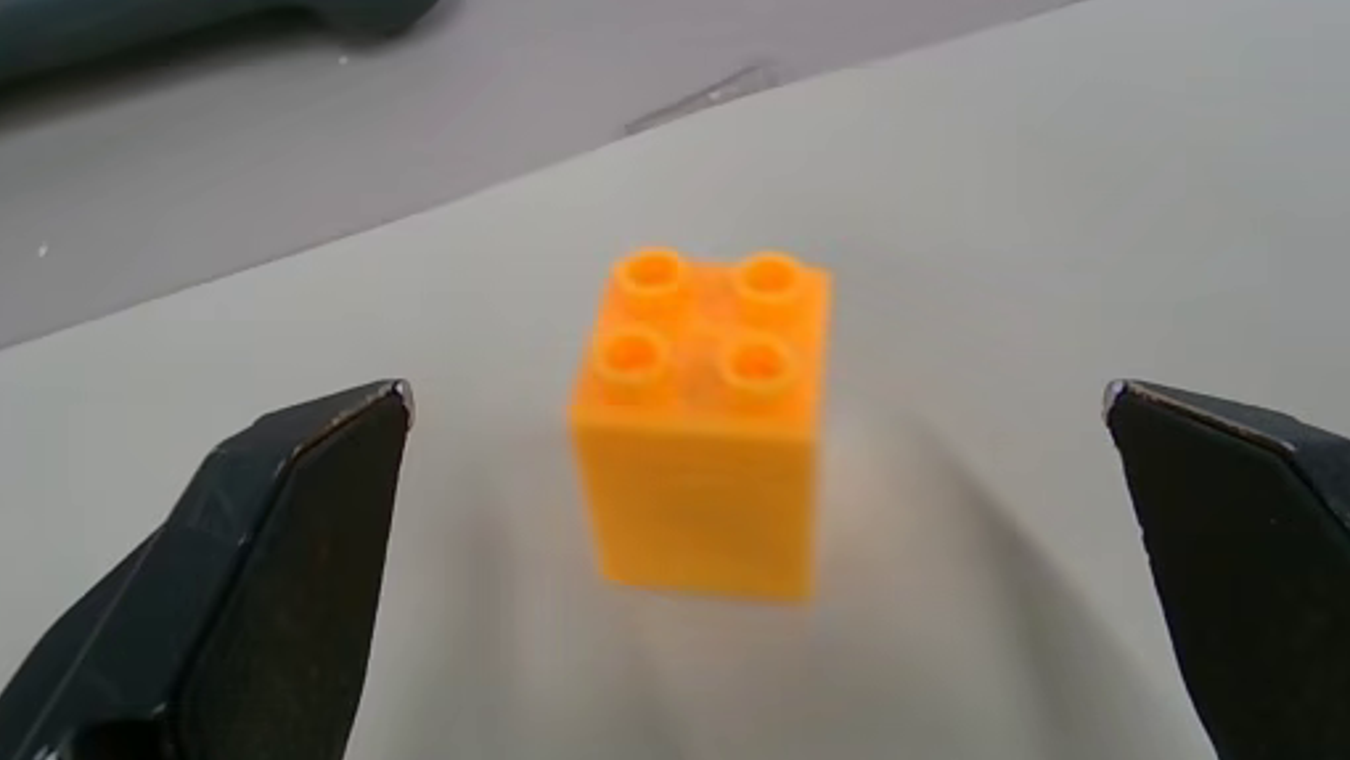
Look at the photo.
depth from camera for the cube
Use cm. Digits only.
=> 12.7
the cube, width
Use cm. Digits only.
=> 3.1
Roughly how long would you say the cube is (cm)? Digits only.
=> 4.5
